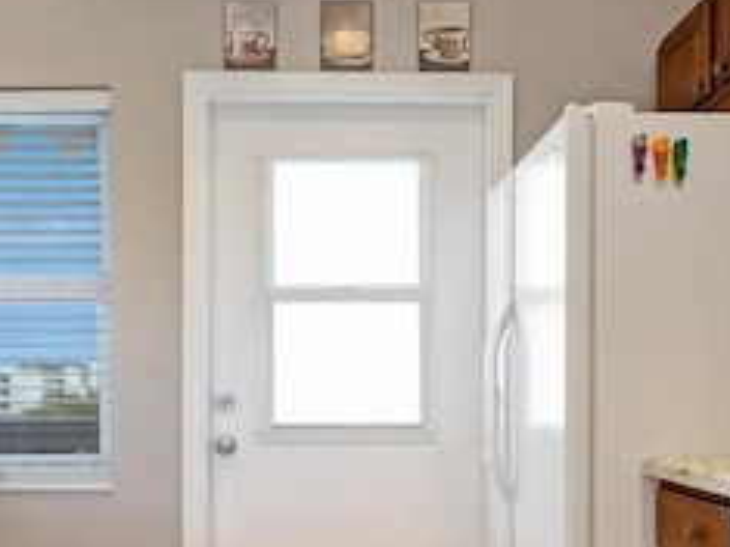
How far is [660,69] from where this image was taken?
2716mm

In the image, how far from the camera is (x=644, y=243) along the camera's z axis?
1.78 meters

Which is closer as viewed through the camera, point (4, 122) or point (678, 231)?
point (678, 231)

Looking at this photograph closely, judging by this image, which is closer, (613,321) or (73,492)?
(613,321)

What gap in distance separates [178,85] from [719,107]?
1567mm

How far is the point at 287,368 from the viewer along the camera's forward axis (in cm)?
263

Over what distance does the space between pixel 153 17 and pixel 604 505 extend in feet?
6.59

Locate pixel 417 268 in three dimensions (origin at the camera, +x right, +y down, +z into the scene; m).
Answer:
(0.16, 0.01, 2.68)

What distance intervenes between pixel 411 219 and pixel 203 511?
3.71 feet

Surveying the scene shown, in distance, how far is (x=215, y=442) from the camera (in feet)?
8.32

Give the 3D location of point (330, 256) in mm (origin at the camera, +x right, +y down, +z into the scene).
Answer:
(-115, -32, 2683)

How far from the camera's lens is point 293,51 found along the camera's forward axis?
8.94ft

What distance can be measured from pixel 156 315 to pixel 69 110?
71 centimetres

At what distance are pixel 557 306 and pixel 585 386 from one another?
0.19m

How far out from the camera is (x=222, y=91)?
8.78 ft

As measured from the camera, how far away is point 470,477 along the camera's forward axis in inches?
101

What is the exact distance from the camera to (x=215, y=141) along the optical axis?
2.71 meters

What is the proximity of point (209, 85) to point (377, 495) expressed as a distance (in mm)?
1373

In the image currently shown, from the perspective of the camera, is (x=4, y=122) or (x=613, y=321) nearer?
(x=613, y=321)

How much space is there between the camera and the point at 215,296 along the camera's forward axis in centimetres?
263

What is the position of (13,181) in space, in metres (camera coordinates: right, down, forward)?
(-1.13, -0.27, 2.72)
